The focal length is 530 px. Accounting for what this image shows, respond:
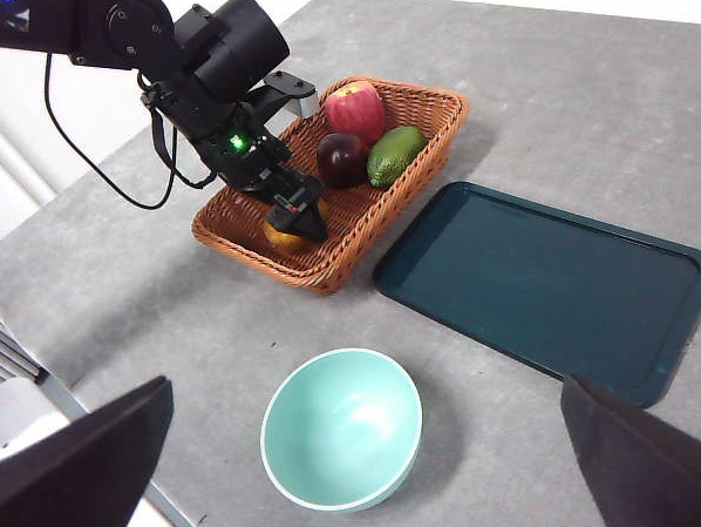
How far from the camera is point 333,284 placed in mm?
513

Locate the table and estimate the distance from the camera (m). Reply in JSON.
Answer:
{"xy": [569, 80], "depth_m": 0.645}

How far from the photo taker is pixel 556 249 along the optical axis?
1.597 feet

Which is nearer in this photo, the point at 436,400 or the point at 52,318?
the point at 436,400

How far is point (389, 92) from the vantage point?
62.8 cm

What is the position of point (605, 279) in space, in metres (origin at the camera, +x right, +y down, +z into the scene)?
(0.221, 0.014, 0.452)

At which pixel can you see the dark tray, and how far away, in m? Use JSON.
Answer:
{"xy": [545, 284], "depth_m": 0.466}

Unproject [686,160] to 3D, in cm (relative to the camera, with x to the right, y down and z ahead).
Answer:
(33.2, -10.2, 51.6)

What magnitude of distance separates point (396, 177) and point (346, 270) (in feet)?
0.383

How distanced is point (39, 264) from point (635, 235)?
2.279 ft

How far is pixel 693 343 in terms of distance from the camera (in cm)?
40.0

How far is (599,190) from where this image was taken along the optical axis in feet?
1.707

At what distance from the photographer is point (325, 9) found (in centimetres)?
95.8

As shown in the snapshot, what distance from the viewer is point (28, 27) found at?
0.349m

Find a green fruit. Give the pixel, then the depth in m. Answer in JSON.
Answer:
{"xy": [395, 155], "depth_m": 0.549}

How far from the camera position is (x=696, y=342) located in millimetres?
400

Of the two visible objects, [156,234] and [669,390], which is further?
[156,234]

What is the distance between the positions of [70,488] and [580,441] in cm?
9.7

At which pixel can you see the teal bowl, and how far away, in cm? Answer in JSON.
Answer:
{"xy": [342, 428], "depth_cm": 43.1}

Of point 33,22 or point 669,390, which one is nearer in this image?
point 33,22

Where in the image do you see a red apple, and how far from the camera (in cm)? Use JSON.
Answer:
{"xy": [355, 108], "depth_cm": 59.6}

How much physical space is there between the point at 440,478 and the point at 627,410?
1.049 ft
